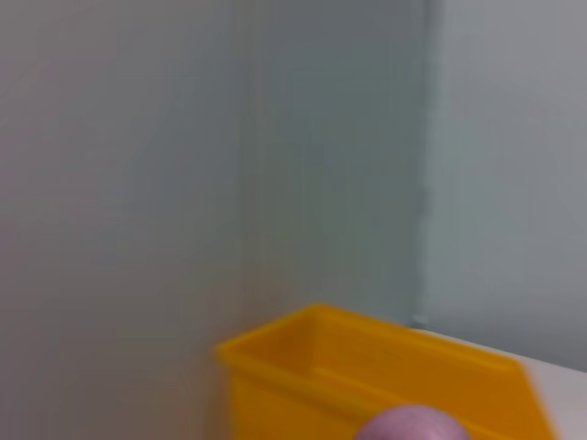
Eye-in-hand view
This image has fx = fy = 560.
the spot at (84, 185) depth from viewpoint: 34.3 cm
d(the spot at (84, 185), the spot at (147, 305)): 10.2 cm
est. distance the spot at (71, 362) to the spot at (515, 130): 62.6 cm
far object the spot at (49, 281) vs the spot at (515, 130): The spot at (515, 130)
